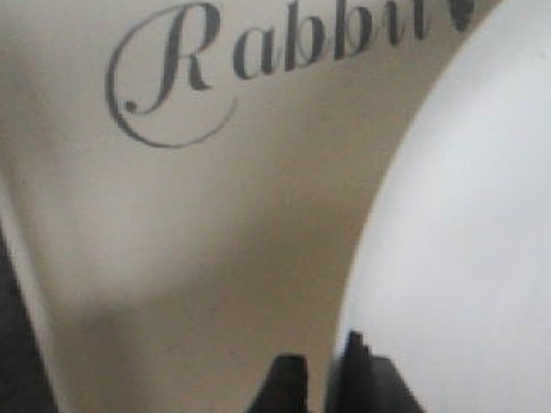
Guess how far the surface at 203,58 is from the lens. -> approx. 189 mm
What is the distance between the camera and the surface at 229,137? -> approx. 186 mm
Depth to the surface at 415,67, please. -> approx. 201 mm
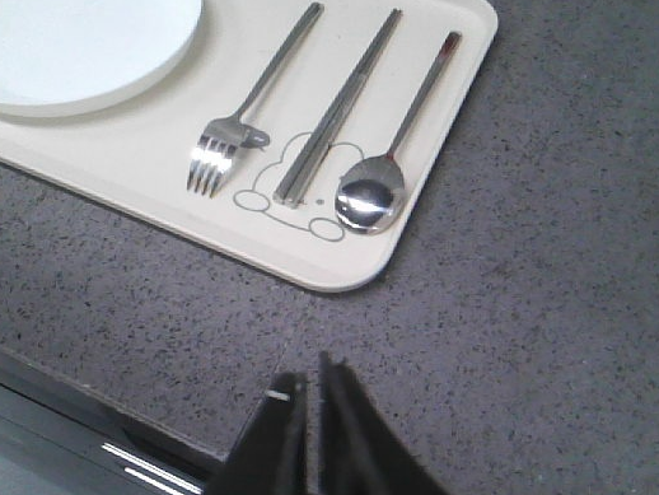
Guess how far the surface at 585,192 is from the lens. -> approx. 370 mm
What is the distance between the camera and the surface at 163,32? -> approx. 429 mm
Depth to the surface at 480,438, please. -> approx. 289 mm
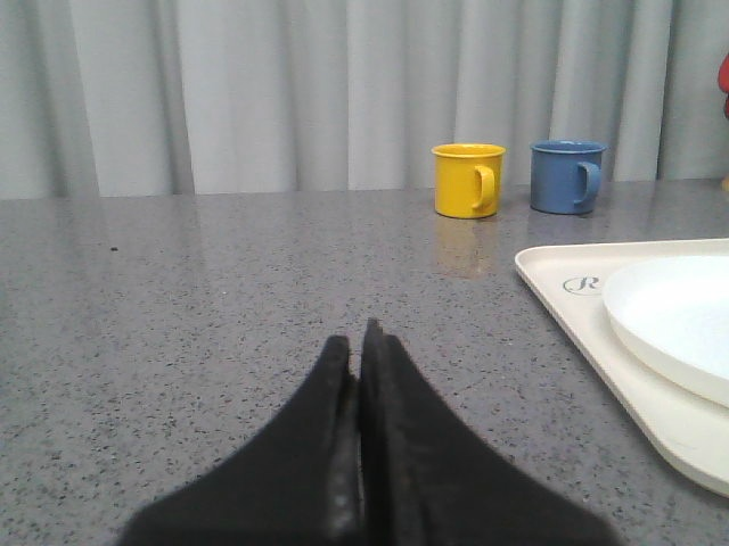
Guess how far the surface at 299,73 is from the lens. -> approx. 688 mm
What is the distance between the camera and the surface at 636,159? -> approx. 724 mm
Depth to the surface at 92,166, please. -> approx. 709 mm
